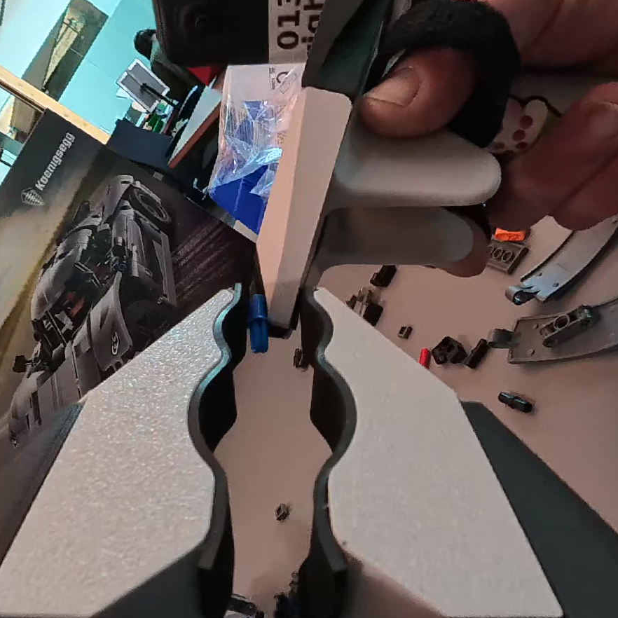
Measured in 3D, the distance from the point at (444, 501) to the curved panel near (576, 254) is 9 in.
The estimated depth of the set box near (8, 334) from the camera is 19 in.
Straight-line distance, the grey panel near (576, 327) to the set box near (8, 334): 18 in.
